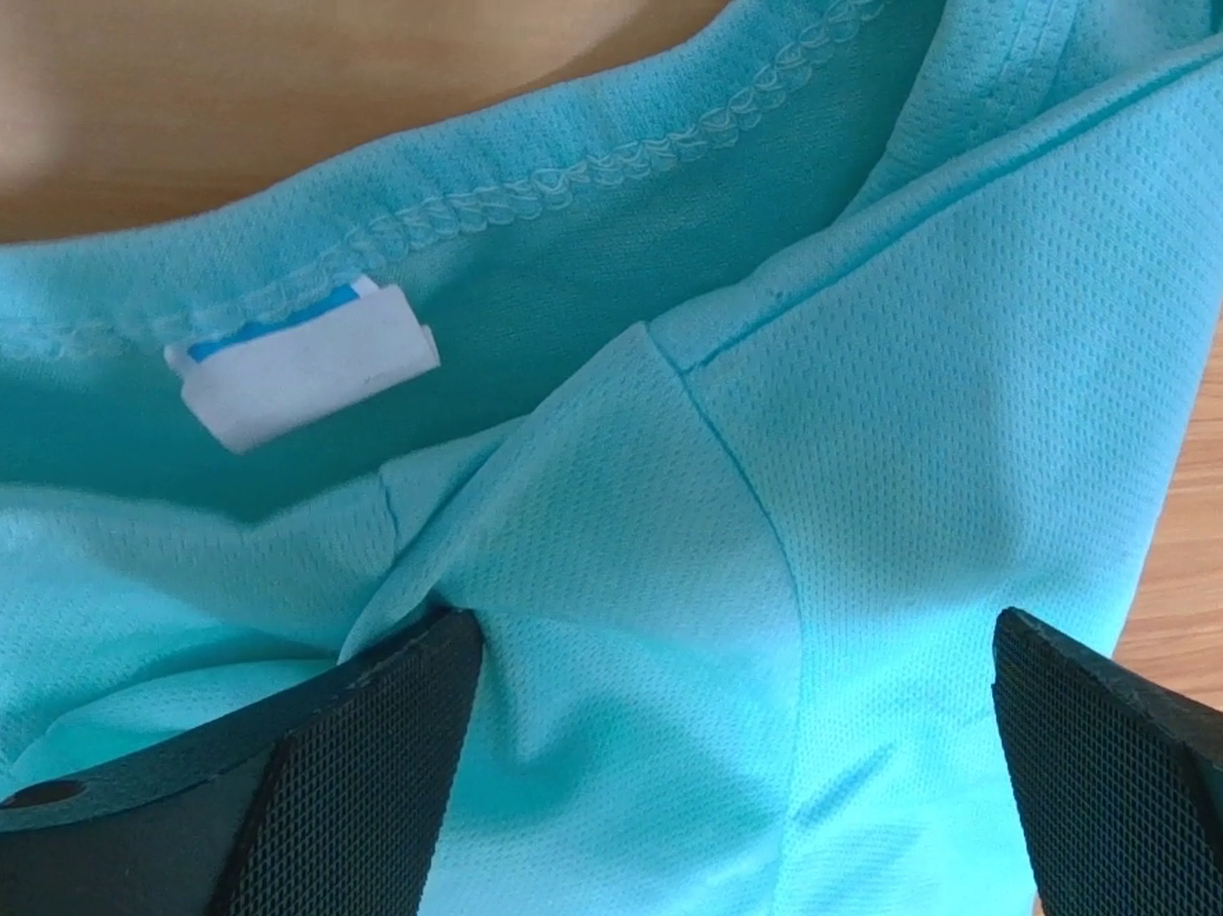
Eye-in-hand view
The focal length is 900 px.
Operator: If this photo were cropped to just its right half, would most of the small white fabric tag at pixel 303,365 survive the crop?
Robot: no
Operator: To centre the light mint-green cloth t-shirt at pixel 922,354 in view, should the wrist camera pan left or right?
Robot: right
